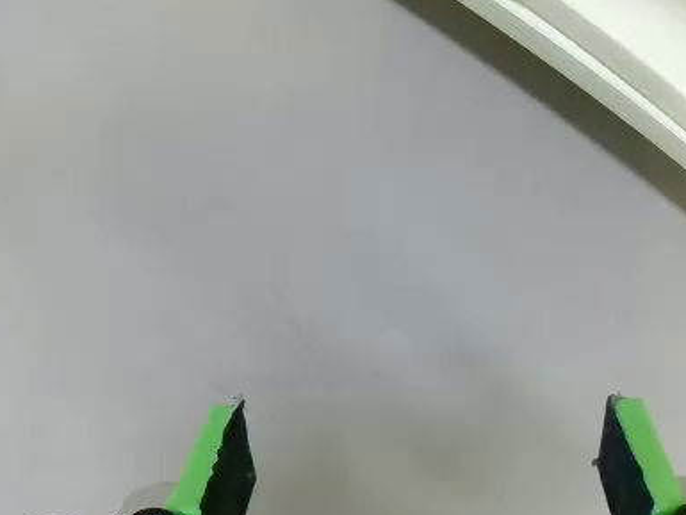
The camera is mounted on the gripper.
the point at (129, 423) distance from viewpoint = 24.5 cm
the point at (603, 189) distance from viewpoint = 26.0 cm
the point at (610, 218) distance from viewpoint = 25.9 cm
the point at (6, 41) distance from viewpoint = 26.4 cm
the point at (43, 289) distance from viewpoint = 25.1 cm
